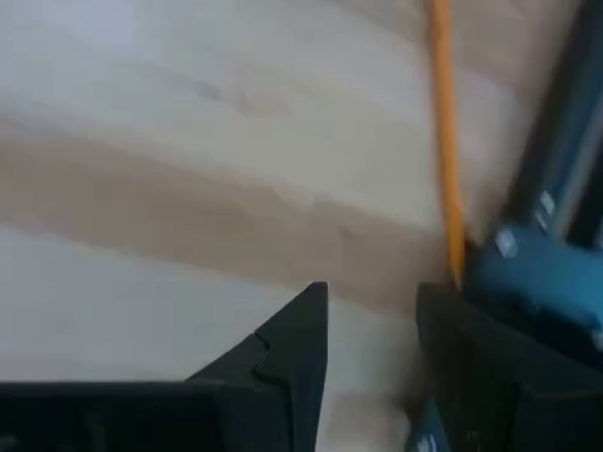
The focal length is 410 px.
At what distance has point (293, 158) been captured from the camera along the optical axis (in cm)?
17.0

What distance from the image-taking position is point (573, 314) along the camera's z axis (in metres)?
0.201

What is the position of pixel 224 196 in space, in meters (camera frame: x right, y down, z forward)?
(-0.030, -0.012, 0.164)

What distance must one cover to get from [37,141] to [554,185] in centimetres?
22.8

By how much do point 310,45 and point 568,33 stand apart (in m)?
0.146

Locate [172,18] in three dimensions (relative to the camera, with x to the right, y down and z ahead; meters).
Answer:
(-0.045, -0.073, 0.146)

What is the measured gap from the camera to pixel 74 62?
0.139 meters

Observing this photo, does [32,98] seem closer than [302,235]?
Yes

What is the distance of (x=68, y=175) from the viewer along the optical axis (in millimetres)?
146

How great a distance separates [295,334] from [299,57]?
4.86 inches

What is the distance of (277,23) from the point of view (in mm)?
157

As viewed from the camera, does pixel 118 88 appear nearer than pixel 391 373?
Yes

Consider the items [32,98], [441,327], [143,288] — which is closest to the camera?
[441,327]

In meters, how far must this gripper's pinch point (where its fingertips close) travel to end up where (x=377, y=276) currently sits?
0.089

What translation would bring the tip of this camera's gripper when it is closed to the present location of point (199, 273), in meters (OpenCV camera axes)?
(-0.060, 0.000, 0.059)

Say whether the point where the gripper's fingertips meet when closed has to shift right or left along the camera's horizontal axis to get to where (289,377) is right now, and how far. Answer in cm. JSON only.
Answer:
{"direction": "left", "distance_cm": 2.1}

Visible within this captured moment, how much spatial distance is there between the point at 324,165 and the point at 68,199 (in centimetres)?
9.6

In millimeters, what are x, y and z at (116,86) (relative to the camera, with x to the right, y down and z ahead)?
(-63, -48, 145)

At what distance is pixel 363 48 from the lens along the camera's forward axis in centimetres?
17.0

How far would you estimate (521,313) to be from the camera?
18.6 centimetres

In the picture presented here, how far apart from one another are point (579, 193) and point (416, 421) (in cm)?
15.2

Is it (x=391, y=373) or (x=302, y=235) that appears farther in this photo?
(x=391, y=373)

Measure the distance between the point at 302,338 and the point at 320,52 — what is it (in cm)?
12.9

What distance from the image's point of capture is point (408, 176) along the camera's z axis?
0.189 metres

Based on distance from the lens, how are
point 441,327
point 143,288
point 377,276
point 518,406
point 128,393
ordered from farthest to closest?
1. point 377,276
2. point 143,288
3. point 441,327
4. point 518,406
5. point 128,393

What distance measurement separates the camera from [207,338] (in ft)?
0.570

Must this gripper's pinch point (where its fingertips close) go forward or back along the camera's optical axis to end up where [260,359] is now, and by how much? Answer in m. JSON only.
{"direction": "back", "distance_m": 0.042}
